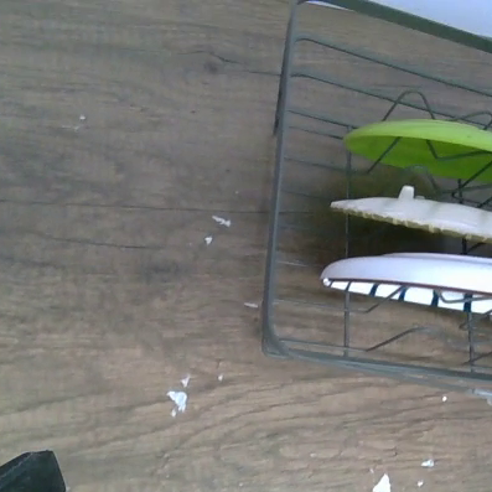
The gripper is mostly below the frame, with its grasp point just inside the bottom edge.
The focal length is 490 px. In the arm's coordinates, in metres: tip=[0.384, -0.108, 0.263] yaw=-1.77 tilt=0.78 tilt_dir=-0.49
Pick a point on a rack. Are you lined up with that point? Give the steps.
Rack: pixel (337, 87)
Going straight down, the gripper lands at: (185, 462)
Offset right in the image ≈ 0.120 m
Offset up in the image ≈ 0.329 m
Image right, in the arm's axes = (cos(yaw), sin(yaw)) = (cos(-1.77), sin(-1.77)) = (-0.198, -0.980)
Image up, in the arm's axes = (-sin(yaw), cos(yaw)) = (0.980, -0.198)
Move = offset right · image right + offset up · image up = 0.120 · (-0.198, -0.980) + 0.329 · (0.980, -0.198) = (0.299, -0.183) m
Goal = tip + move = (0.384, -0.108) + (0.299, -0.183) = (0.683, -0.291) m
Distance to move = √(0.299² + (-0.183)²) = 0.351 m
Lined up (within 0.02 m)? 0.351 ≥ 0.02, so no
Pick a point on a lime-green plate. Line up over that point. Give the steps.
Lime-green plate: pixel (412, 143)
Going straight down, the gripper lands at: (185, 462)
Offset right in the image ≈ 0.137 m
Offset up in the image ≈ 0.212 m
Image right, in the arm's axes = (cos(yaw), sin(yaw)) = (cos(-1.77), sin(-1.77)) = (-0.198, -0.980)
Image up, in the arm's axes = (-sin(yaw), cos(yaw)) = (0.980, -0.198)
Move = offset right · image right + offset up · image up = 0.137 · (-0.198, -0.980) + 0.212 · (0.980, -0.198) = (0.181, -0.176) m
Goal = tip + move = (0.384, -0.108) + (0.181, -0.176) = (0.565, -0.284) m
Distance to move = √(0.181² + (-0.176)²) = 0.252 m
Lined up before the move (within 0.02 m)? 0.252 ≥ 0.02, so no
